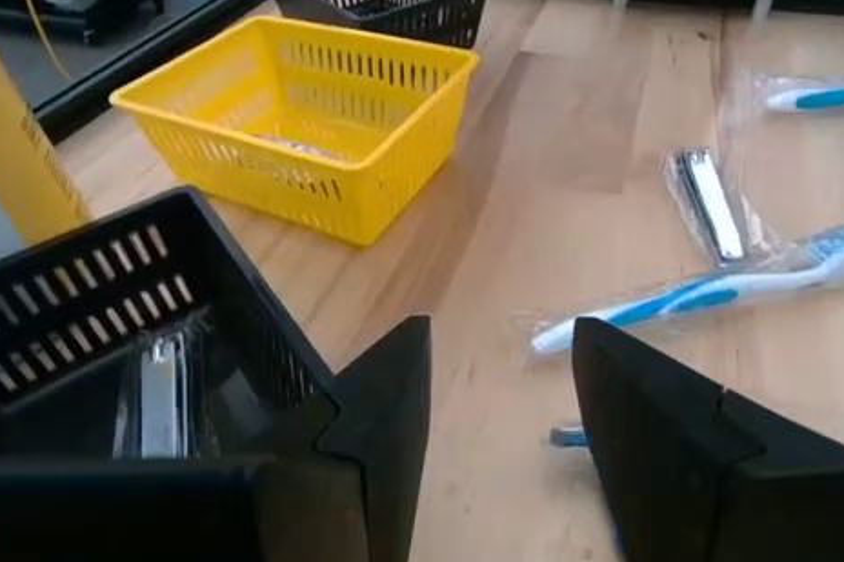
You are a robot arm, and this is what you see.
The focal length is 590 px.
Operator: If the gripper were to line up with the yellow bin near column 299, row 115, would it shift left or right?
Robot: Left
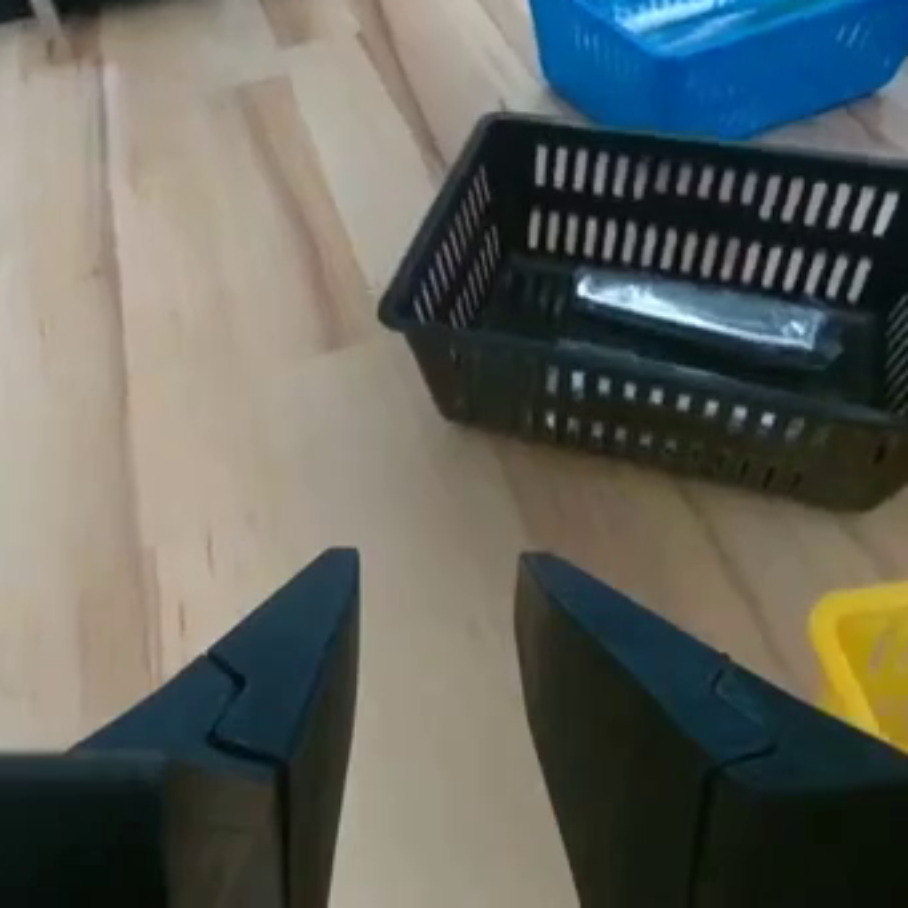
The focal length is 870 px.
Operator: If the gripper were to line up with the black bin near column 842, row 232, would it shift left or right?
Robot: Right
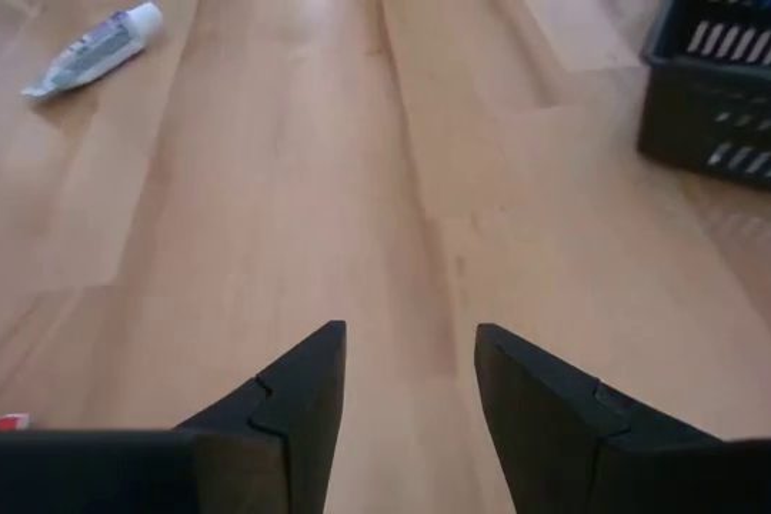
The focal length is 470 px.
Operator: If the gripper were to line up with the white tube near column 117, row 37, would it shift left or right?
Robot: Left
